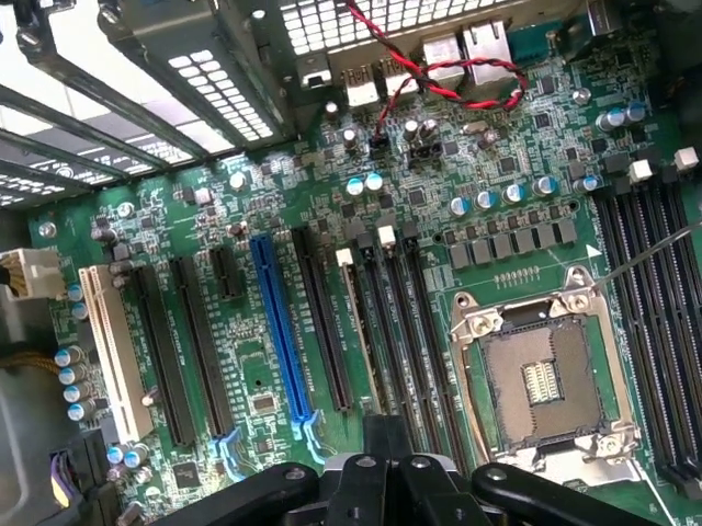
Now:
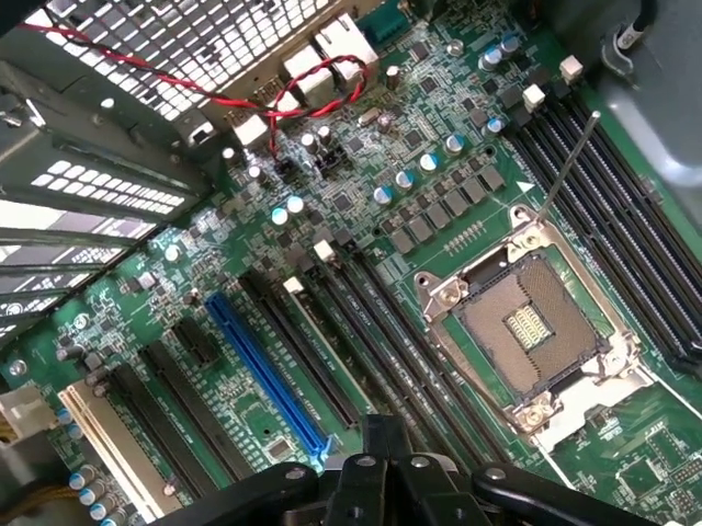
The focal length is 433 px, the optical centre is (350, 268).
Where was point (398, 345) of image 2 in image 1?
[415, 351]
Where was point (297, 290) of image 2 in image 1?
[347, 263]
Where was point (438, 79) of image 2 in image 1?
[553, 118]
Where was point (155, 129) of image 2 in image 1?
[279, 57]
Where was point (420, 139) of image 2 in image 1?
[513, 168]
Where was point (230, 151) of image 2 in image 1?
[334, 107]
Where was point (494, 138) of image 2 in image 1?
[582, 195]
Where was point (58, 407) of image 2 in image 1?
[70, 282]
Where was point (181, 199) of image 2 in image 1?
[269, 133]
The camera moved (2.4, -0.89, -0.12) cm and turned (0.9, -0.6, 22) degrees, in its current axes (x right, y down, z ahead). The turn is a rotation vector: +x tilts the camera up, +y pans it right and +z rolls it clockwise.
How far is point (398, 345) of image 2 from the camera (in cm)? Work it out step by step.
In image 1: (415, 351)
Lens distortion: small
With the camera's turn undone = (415, 351) rotated by (-0.9, 0.6, -22) degrees = (448, 327)
Disparity in x = 448 - 398 = 50 px
Pixels from centre = 448 - 350 = 98 px
Depth = (focal length × move right - pixels from centre × move ahead) / disparity = (433 × 2.4 - 98 × (-0.12)) / 50 = (1039.2 - (-11.76)) / 50 = 1050.96 / 50 = 21.0 cm
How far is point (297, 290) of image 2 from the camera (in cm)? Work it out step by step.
In image 1: (347, 263)
Lens distortion: small
With the camera's turn undone = (347, 263) rotated by (-0.9, 0.6, -22) degrees = (351, 270)
Disparity in x = 351 - 297 = 54 px
Pixels from centre = 351 - 350 = 1 px
Depth = (focal length × move right - pixels from centre × move ahead) / disparity = (433 × 2.4 - 1 × (-0.12)) / 54 = (1039.2 - (-0.12)) / 54 = 1039.32 / 54 = 19.2 cm
